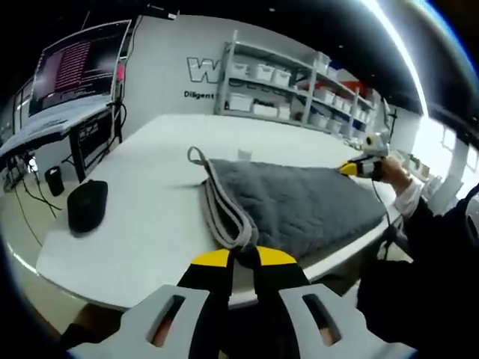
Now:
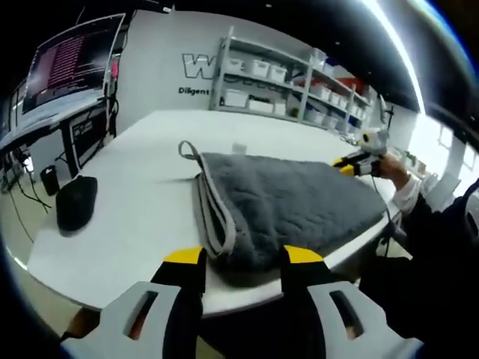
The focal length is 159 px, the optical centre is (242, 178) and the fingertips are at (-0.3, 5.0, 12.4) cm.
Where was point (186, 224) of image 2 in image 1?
[193, 228]
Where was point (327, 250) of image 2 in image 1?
[327, 251]
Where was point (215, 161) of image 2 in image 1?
[222, 167]
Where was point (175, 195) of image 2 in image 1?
[182, 200]
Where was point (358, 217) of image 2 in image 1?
[357, 220]
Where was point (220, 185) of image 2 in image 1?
[228, 190]
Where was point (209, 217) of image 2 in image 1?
[219, 221]
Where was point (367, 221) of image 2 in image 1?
[366, 225]
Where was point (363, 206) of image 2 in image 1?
[362, 210]
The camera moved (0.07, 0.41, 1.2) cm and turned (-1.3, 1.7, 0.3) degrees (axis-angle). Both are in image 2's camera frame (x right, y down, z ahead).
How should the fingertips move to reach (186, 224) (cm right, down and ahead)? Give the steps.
Match in image 1: (193, 228)
Lens distortion: small
Without the rotation = (193, 228) rotated by (1.3, -1.7, -0.3) degrees = (188, 225)
Shift in x = 188 − 186 = 2 px, too small to triangulate
Estimated depth ≈ 16.4 cm
Right of the camera ≈ -6.2 cm
Down from the camera ≈ 5.0 cm
From the fingertips = (right, down, depth) − fingertips = (-6.2, 5.0, 16.4) − (-0.3, 5.0, 12.4) = (-5.9, 0.0, 4.0) cm
Between the fingers? no
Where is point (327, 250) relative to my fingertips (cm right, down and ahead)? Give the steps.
Match in image 1: (327, 251)
Lens distortion: too large to triangulate
Estimated depth ≈ 14.7 cm
Right of the camera ≈ 9.6 cm
Down from the camera ≈ 8.1 cm
From the fingertips = (right, down, depth) − fingertips = (9.6, 8.1, 14.7) − (-0.3, 5.0, 12.4) = (9.9, 3.1, 2.3) cm
Between the fingers? no
